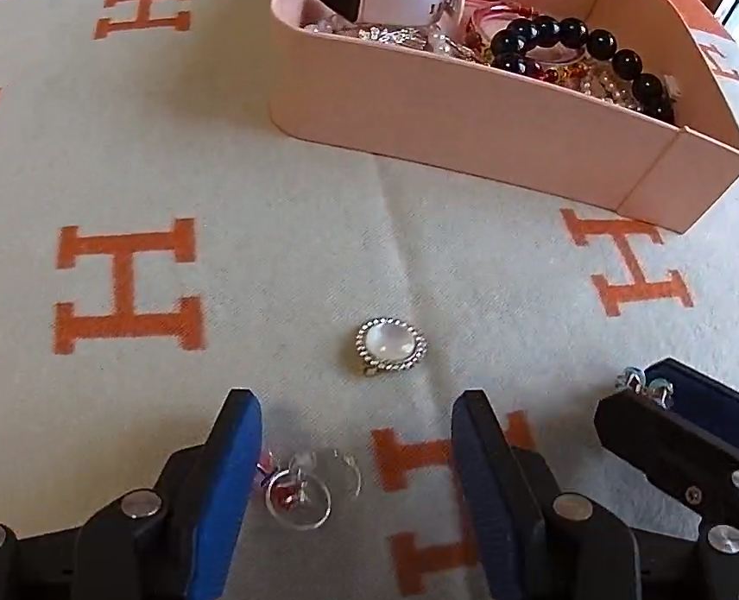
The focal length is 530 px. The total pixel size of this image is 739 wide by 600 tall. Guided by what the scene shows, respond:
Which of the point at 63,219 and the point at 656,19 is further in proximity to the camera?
the point at 656,19

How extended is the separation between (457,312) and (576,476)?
6.2cm

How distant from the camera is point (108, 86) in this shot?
7.17 inches

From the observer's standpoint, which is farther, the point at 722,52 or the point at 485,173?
the point at 722,52

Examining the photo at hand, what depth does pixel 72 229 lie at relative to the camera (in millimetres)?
152

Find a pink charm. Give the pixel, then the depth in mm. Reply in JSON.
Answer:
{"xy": [306, 485], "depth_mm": 130}

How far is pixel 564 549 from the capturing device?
73 millimetres

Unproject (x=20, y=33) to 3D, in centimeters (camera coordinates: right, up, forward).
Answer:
(-16.9, 12.8, 19.2)

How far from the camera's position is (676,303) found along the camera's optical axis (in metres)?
0.18

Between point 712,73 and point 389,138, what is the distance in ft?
0.47

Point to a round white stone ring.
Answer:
(392, 347)

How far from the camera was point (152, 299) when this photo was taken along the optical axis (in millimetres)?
146

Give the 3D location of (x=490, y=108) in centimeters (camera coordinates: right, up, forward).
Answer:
(3.9, 6.1, 15.9)

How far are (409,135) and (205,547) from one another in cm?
14.4

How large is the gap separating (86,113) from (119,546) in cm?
16.8

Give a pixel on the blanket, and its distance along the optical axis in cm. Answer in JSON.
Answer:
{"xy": [8, 291], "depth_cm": 13.8}

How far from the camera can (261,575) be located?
0.385 feet

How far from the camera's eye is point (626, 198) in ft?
0.60

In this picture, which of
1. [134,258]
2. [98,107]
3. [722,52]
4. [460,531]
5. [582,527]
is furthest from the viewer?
[722,52]

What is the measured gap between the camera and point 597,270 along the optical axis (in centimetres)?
17.7
